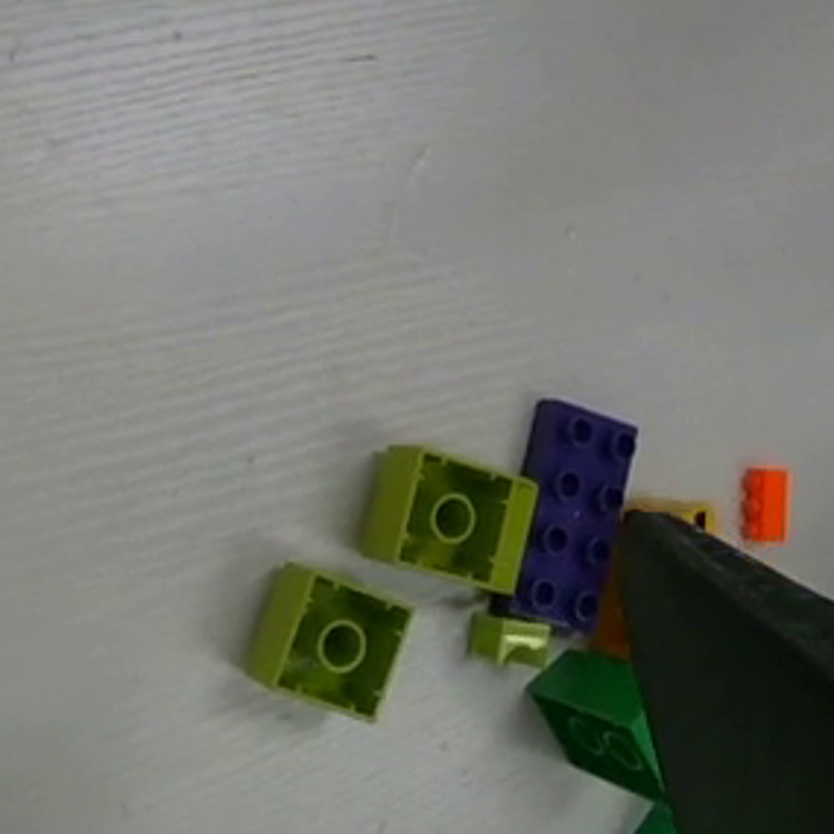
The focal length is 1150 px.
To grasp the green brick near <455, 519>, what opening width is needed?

Around 4.3 cm.

